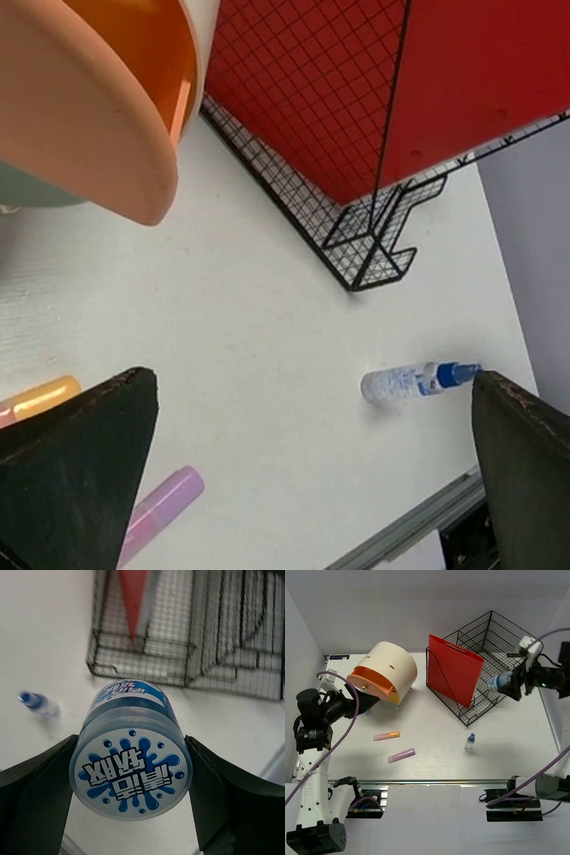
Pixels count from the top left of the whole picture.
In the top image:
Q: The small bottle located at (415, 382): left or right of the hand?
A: right
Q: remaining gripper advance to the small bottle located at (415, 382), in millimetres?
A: 219
